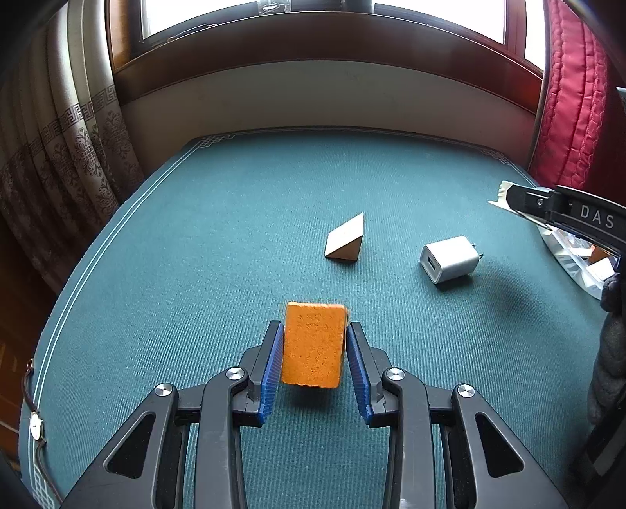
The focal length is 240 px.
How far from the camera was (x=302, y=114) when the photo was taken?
0.44m

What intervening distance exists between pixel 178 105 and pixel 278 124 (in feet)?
0.83

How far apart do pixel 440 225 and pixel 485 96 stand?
0.44m

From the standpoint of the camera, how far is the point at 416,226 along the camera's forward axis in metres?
0.22

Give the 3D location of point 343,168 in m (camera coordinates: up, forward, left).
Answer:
(0.133, 0.310, -0.042)

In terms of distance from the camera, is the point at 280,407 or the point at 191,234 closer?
the point at 280,407

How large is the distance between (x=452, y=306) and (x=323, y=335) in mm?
111

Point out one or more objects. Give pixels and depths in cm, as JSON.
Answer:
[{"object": "wooden wedge", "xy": [347, 239], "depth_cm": 18.5}, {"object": "white charger", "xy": [449, 258], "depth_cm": 16.4}, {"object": "orange block", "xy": [314, 344], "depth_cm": 11.4}, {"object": "green counter", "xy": [219, 219], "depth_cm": 24.0}]

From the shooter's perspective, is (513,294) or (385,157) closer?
(513,294)

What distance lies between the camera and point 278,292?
176mm

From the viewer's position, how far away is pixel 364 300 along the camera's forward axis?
0.17 m

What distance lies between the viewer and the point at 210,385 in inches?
2.74

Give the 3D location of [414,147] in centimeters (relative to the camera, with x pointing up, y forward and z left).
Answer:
(22.0, 38.1, -18.9)

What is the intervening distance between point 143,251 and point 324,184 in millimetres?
224

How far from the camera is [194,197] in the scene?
276 mm

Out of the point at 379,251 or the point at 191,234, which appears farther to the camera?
the point at 191,234

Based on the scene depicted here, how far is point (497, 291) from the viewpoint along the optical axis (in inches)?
6.54

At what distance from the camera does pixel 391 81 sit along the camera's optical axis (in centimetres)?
36.8
